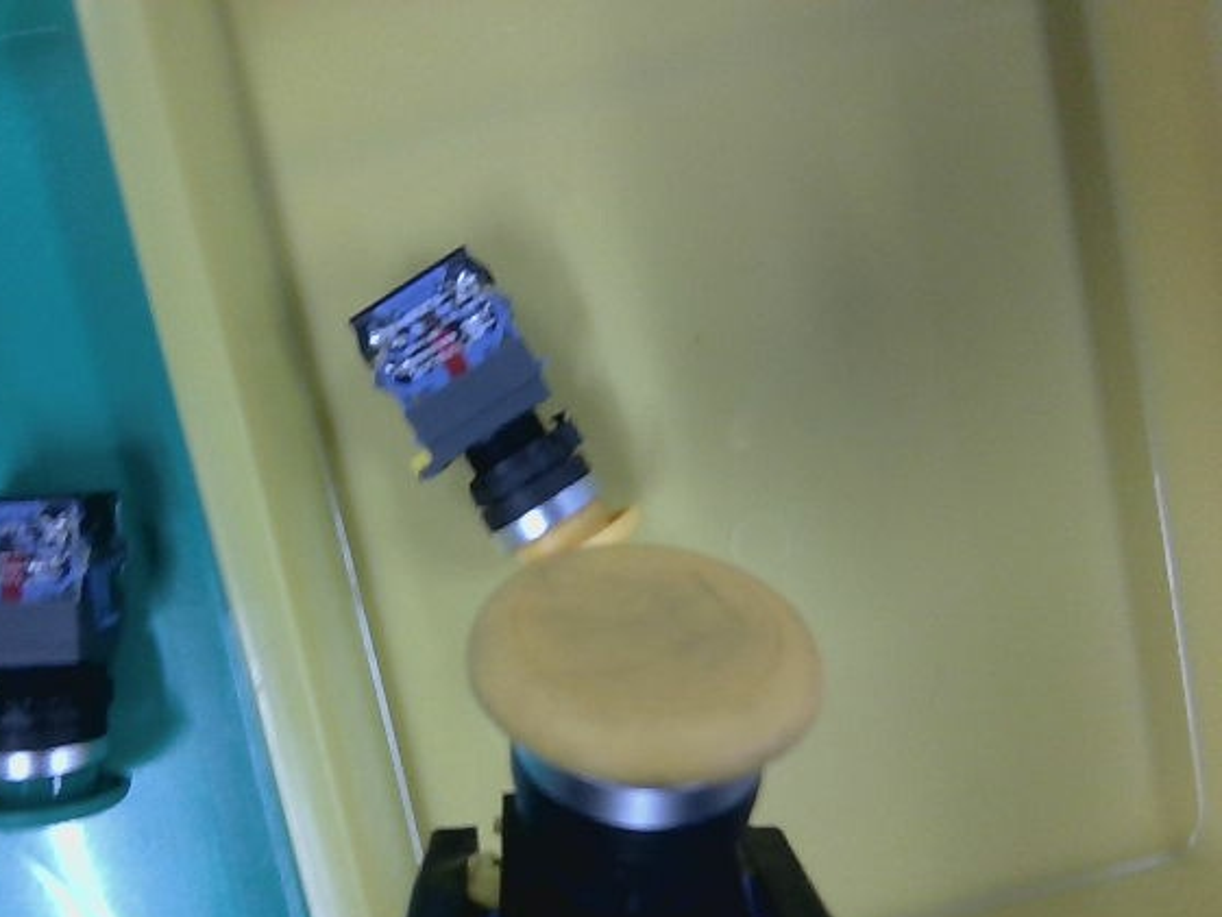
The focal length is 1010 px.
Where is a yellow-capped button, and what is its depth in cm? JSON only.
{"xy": [645, 665], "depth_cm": 12.0}
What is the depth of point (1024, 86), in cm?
25.7
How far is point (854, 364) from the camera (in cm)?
26.3
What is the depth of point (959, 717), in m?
0.276
